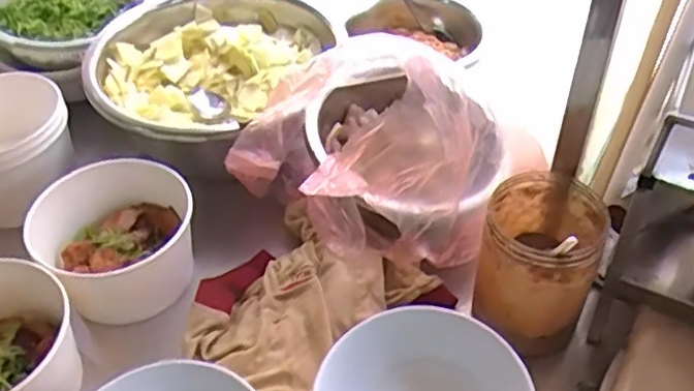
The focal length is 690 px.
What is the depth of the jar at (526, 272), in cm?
55.3
